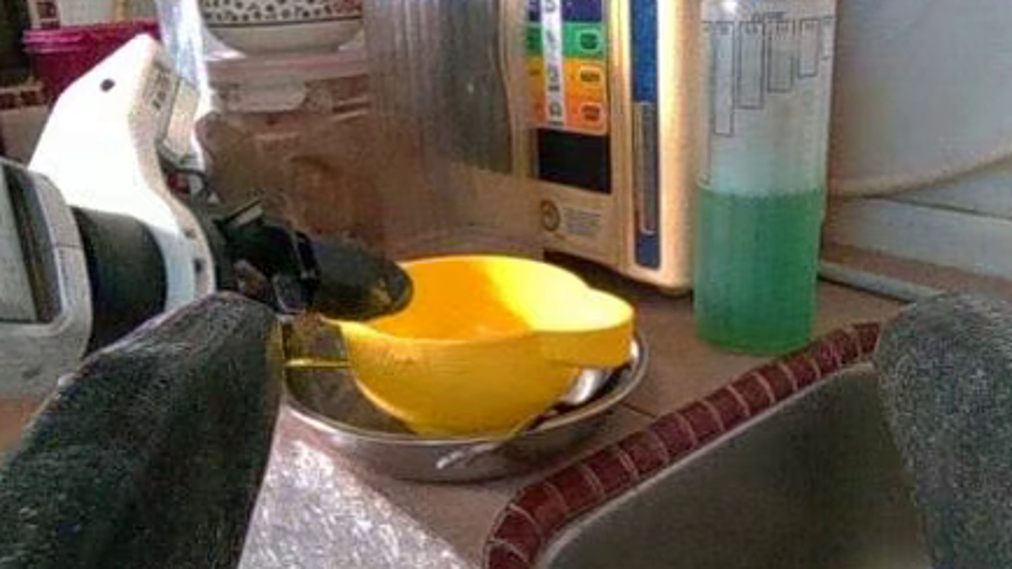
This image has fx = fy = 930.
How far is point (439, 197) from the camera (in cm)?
57.9
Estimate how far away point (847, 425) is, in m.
0.474
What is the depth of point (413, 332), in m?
0.425
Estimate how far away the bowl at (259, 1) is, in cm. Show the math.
Physical size ≈ 9.2 cm
Edges: (199, 1), (360, 1)
Size in the image = 360 - 199 = 161 px
Depth = focal length × physical size / size in the image = 930 × 9.2 / 161 = 53.1 cm
